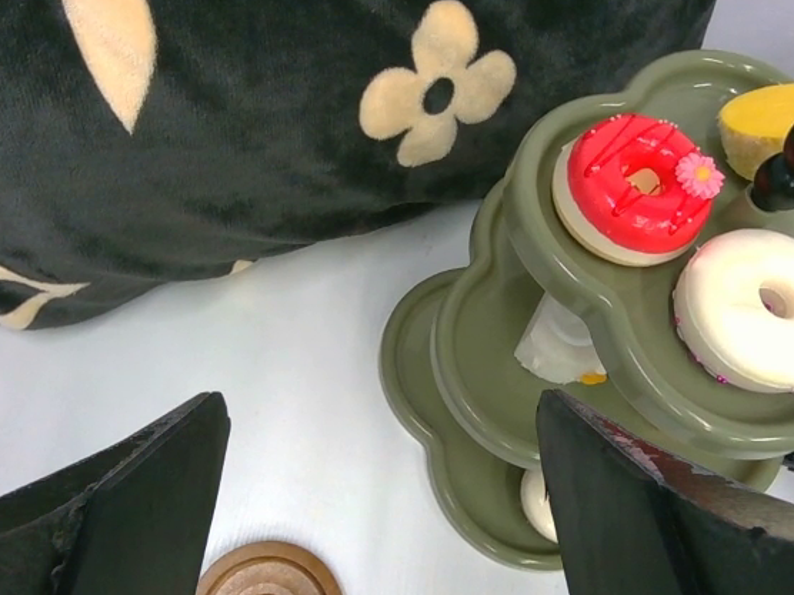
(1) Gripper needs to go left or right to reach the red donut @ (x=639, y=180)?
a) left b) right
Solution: b
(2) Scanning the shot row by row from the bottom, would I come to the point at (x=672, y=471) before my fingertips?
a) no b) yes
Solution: b
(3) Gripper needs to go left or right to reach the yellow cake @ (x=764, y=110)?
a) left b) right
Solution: b
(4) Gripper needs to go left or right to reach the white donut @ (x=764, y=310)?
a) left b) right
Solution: b
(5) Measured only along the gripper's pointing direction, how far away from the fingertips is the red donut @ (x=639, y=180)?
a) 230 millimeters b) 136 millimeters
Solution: b
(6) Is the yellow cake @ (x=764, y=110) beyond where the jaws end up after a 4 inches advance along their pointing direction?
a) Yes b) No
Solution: a
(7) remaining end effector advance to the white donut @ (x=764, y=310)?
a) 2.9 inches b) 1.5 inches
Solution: a
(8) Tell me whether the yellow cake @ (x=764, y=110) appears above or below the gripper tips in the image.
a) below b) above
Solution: b
